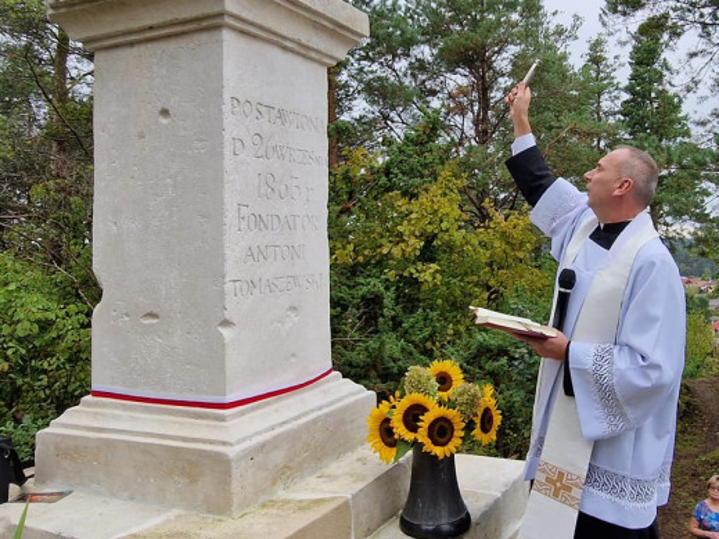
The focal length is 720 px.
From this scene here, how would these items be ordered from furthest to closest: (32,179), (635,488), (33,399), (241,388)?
(32,179) > (33,399) > (241,388) > (635,488)

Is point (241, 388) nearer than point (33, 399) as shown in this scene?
Yes

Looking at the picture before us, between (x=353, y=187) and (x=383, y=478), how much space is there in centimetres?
469

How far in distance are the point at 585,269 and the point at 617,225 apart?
19 centimetres

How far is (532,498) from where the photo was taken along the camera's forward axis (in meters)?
2.28

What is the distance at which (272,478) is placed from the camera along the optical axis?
2.56m

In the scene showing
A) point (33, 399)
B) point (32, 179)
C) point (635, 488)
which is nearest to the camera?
point (635, 488)

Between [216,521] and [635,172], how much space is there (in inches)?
67.6

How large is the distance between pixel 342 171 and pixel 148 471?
15.7ft

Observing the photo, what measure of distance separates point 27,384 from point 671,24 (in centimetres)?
715

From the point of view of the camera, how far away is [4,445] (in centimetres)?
260

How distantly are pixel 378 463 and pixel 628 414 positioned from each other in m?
1.08

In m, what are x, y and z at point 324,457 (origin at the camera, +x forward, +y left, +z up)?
(2.87, 0.12, -0.72)

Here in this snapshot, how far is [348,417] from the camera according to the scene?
3011 mm

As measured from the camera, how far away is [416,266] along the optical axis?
6.30 metres

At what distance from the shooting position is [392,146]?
7.33 metres

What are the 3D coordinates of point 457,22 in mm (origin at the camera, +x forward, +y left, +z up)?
(14258, -2041, 5093)

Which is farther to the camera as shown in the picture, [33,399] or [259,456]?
[33,399]

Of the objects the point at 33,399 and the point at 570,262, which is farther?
the point at 33,399

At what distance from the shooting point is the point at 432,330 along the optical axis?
21.3 ft

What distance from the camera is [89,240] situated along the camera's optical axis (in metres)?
6.51

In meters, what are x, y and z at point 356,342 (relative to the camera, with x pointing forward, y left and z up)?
(6.55, 0.00, -0.64)

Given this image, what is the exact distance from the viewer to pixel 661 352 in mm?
2039
